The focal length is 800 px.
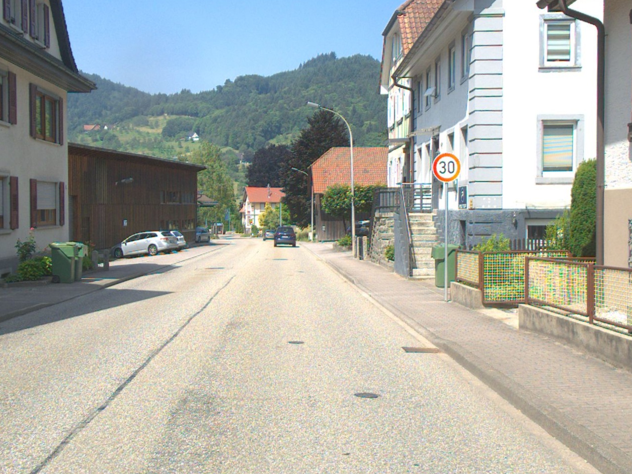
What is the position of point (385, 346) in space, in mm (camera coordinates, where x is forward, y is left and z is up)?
(10781, -922, -1395)

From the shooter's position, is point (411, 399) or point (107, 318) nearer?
point (411, 399)

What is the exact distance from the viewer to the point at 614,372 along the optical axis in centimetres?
803

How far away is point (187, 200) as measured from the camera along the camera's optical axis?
2927 inches

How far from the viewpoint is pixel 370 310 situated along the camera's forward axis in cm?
1558

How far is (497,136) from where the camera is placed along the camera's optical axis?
67.5 feet

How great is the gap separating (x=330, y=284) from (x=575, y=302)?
42.3 ft

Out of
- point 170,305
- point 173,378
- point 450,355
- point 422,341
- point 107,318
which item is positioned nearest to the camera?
point 173,378

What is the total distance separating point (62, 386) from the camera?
768 cm

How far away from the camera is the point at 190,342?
1069 centimetres

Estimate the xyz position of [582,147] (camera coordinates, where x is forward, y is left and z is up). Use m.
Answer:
(20.32, -6.66, 2.13)

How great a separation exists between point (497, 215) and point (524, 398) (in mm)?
13611

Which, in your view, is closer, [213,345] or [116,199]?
[213,345]

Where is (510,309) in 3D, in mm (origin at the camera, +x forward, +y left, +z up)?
(14526, -3466, -1244)

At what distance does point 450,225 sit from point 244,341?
1384cm

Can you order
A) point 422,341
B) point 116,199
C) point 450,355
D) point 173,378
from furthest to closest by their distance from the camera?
1. point 116,199
2. point 422,341
3. point 450,355
4. point 173,378

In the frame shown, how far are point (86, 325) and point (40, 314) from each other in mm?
2509

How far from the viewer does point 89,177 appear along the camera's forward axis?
5272 centimetres

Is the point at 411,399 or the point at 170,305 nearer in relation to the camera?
the point at 411,399

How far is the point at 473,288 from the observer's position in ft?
49.7

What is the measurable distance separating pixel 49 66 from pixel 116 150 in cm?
2989

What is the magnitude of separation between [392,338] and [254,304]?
16.5 ft

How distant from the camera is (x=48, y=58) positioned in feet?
81.8
